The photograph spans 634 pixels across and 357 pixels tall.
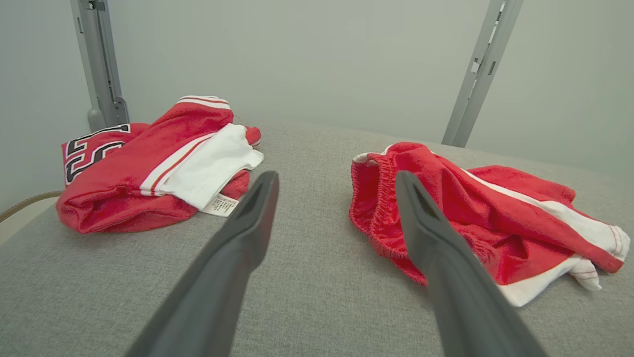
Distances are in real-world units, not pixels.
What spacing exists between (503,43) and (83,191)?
0.880 m

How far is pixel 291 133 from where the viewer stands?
486 millimetres

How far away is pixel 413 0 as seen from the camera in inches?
26.52

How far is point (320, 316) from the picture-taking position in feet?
0.747

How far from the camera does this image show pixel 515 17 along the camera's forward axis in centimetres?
66.5

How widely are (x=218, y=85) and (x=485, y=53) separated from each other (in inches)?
28.64

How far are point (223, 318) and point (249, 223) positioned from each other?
0.079 feet

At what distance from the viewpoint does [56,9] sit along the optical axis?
1.922ft

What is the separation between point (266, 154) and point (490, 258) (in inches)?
11.44

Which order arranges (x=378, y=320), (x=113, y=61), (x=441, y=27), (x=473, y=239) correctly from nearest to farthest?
(x=378, y=320), (x=473, y=239), (x=441, y=27), (x=113, y=61)

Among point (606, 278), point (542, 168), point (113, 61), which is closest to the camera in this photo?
point (606, 278)

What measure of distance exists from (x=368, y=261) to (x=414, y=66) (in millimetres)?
643

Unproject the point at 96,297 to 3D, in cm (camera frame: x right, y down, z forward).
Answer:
(-16.5, 8.9, 22.2)

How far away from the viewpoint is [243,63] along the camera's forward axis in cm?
79.0

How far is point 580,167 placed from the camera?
0.835 meters

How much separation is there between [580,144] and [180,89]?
1179 millimetres

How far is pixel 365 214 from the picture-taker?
292 mm

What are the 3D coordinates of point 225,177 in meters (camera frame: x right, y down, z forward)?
(-0.097, -0.002, 0.314)

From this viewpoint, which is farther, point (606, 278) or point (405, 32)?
point (405, 32)

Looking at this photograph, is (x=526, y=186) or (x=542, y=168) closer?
(x=526, y=186)

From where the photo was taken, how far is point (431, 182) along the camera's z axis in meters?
0.264

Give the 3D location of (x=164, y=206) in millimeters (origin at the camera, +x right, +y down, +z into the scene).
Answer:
(-140, 26, 272)
